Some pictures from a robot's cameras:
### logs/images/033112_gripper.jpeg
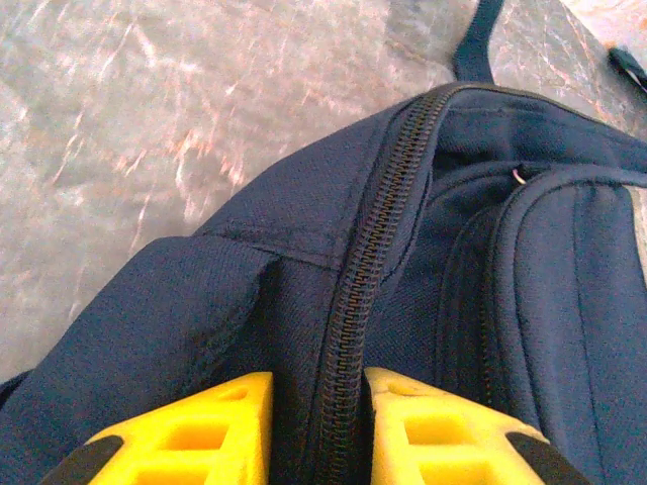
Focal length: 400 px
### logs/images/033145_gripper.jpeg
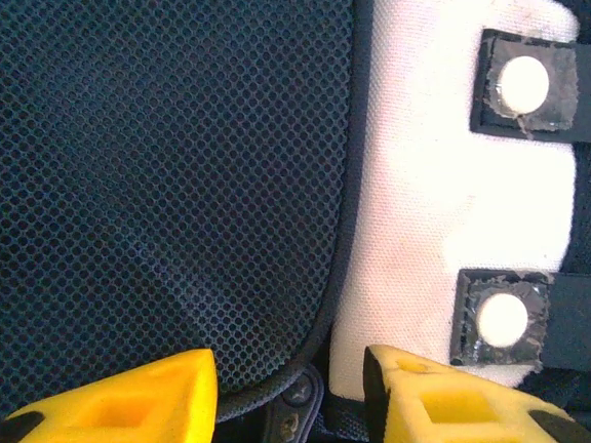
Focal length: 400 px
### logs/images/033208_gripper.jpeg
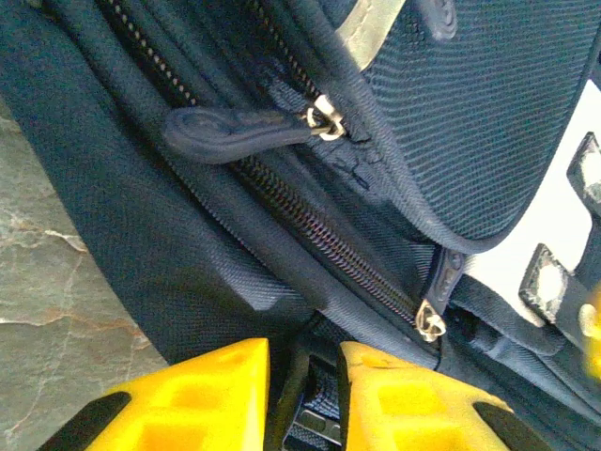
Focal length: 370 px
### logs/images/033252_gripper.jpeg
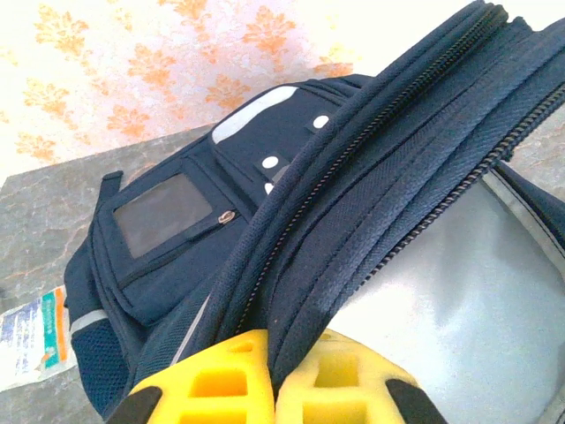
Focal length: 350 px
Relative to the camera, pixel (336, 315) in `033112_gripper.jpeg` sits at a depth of 8 cm.
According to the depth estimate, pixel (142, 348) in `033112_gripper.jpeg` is 8 cm from the camera.
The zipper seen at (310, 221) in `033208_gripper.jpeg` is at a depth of 9 cm.
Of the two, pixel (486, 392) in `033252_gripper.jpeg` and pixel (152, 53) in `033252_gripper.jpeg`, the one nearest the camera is pixel (486, 392) in `033252_gripper.jpeg`.
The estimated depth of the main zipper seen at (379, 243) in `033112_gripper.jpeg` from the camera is 8 cm.
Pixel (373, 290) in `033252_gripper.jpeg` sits 26 cm from the camera.
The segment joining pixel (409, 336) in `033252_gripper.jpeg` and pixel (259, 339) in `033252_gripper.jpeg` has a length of 20 cm.
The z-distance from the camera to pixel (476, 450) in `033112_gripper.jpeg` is 6 cm.
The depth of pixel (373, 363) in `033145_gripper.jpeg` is 8 cm.
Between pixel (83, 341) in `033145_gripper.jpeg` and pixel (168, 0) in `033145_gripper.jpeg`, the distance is 8 cm.
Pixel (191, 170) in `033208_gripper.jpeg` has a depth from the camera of 8 cm.
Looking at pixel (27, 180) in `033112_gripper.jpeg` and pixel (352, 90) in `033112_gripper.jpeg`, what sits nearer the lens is pixel (27, 180) in `033112_gripper.jpeg`.
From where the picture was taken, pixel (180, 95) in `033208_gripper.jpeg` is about 8 cm away.
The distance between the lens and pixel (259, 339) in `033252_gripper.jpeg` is 8 cm.
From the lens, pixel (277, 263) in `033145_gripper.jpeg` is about 9 cm away.
